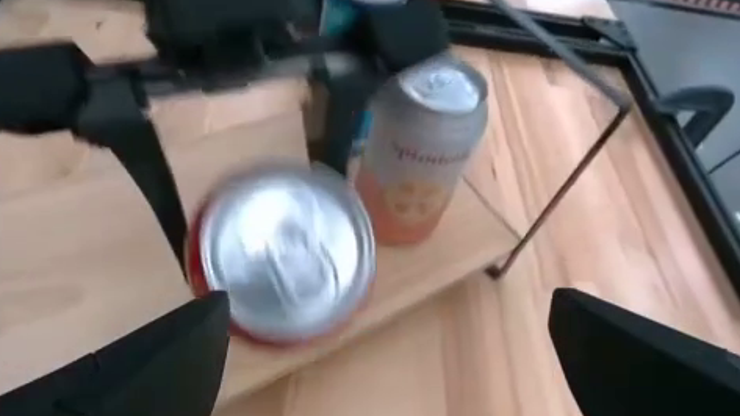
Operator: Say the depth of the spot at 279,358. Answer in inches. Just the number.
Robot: 11.8
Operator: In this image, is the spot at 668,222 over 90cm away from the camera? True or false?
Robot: false
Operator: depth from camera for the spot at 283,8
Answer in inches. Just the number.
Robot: 6.2
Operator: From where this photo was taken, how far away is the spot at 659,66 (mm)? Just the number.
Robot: 2413
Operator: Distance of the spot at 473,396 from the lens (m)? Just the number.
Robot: 0.350
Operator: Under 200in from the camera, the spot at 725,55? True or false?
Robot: true
